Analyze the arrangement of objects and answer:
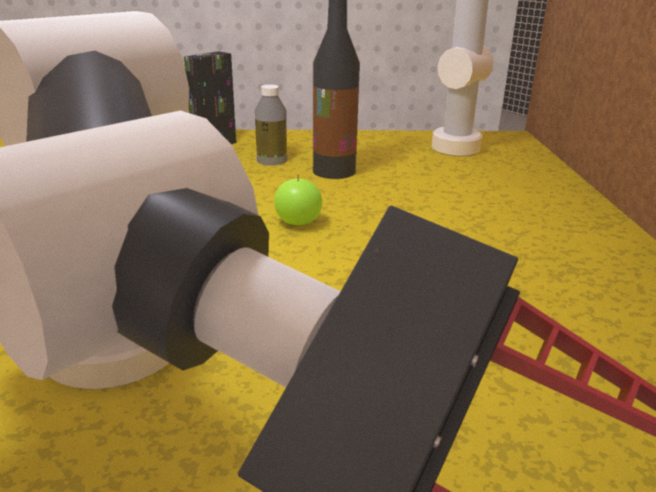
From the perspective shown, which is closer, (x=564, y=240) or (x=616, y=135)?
(x=564, y=240)

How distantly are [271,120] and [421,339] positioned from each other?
0.843 metres

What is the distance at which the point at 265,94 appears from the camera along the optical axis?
3.321 feet

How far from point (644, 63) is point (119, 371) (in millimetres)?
800

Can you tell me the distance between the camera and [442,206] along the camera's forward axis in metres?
0.904

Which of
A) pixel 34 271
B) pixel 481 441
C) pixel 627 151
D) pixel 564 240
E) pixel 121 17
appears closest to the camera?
pixel 34 271

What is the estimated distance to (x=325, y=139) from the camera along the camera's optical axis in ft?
3.189

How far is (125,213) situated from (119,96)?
0.132 meters

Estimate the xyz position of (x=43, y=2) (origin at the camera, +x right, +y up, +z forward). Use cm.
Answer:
(-65.3, 56.1, 135.1)

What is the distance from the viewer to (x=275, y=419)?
0.219m

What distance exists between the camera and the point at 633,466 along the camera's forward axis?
0.456 metres

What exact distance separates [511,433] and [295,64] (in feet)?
3.759

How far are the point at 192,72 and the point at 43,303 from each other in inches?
35.47

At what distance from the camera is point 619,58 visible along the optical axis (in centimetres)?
90.2

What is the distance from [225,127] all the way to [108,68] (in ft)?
2.496

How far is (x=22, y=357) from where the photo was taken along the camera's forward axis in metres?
0.269

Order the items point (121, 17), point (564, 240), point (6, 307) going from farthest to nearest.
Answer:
point (564, 240) > point (121, 17) > point (6, 307)

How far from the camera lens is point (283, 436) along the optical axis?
0.216 metres

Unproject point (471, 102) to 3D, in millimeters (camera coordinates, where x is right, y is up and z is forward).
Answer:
(265, 266, 1088)

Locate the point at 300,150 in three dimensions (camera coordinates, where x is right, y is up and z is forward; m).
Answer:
(-0.053, 0.184, 1.135)

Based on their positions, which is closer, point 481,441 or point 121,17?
point 121,17

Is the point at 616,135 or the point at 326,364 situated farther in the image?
the point at 616,135

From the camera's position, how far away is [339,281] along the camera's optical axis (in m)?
0.698
